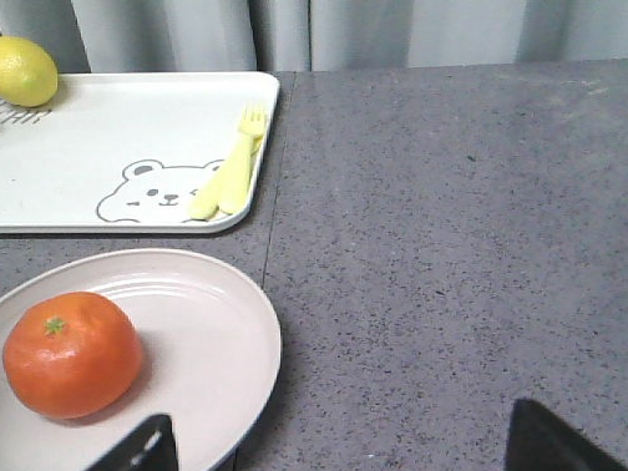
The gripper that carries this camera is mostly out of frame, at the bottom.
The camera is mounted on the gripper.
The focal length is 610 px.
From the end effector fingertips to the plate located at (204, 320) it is 29.6 cm.
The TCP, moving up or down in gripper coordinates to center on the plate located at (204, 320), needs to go 9.1 cm down.
